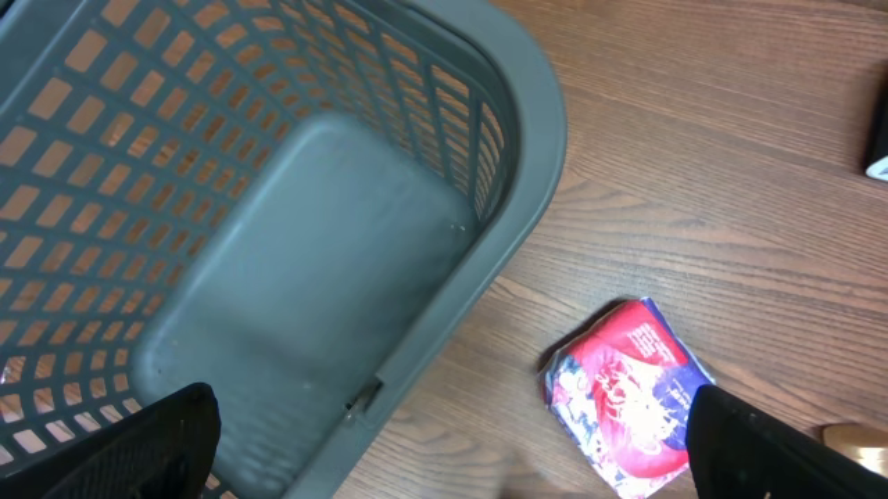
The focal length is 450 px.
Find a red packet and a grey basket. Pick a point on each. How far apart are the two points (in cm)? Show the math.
Red packet: at (625, 376), depth ≈ 37.4 cm
Grey basket: at (174, 97), depth ≈ 34.1 cm
Offset across the image ≈ 41.9 cm
Depth offset = 37.4 - 34.1 = 3.3 cm
Straight-line distance = sqrt(offset across the image^2 + depth offset^2) = sqrt(41.9^2 + 3.3^2) = 42.0 cm
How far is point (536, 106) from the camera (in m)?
0.186
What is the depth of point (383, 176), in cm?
46.2
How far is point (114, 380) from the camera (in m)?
0.447
